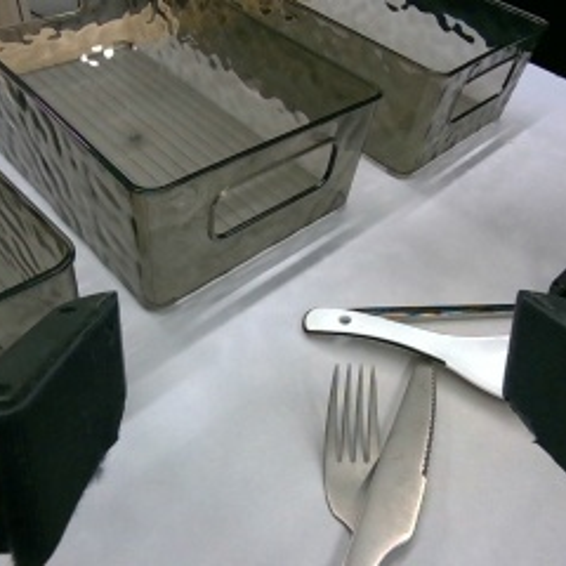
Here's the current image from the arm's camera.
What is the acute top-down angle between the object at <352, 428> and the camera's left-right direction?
About 83°.
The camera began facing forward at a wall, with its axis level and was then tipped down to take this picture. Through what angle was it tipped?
About 48°.
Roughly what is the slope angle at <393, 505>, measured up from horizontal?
About 9°.
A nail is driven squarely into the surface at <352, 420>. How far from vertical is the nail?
About 2°.
